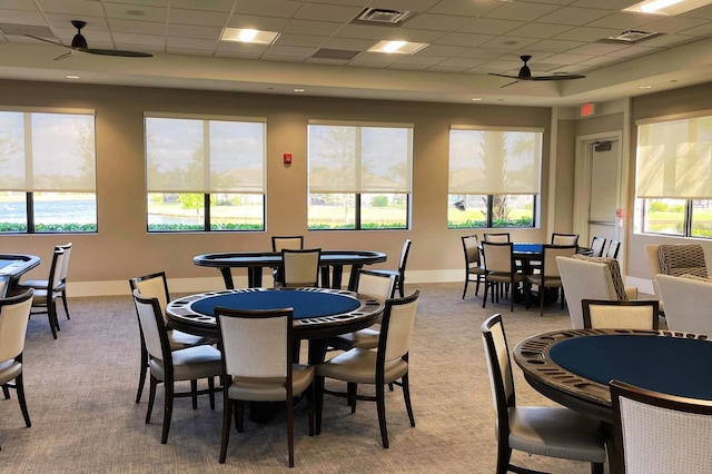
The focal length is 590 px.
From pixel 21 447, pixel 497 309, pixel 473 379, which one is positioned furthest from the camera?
pixel 497 309

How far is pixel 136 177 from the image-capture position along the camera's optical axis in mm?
8758

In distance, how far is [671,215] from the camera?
8953mm

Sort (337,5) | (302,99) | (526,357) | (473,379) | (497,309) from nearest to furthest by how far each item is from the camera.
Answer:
(526,357) → (473,379) → (337,5) → (497,309) → (302,99)

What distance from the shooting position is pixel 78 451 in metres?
3.48

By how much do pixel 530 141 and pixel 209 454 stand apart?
8.76 m

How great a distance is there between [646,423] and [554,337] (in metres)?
1.29

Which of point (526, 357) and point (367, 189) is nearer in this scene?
point (526, 357)

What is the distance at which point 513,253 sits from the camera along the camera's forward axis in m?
7.80

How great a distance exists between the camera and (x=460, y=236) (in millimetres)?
10383

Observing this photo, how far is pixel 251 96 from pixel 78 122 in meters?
2.54

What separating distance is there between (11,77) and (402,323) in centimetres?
717

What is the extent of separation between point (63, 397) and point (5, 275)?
148 cm

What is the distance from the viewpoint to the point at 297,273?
647 centimetres

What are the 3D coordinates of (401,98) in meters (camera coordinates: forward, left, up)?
(9.63, -0.74, 2.26)

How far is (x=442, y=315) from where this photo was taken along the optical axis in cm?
742

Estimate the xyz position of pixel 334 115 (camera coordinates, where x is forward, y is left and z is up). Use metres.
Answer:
(9.55, 0.35, 1.98)

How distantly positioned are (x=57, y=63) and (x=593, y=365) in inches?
288

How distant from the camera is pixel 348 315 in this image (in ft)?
12.3

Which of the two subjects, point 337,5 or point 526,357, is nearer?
point 526,357

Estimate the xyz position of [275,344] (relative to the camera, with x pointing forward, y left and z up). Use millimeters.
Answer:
(3186, 436, -580)

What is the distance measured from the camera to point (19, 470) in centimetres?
323

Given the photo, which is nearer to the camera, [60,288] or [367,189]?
[60,288]
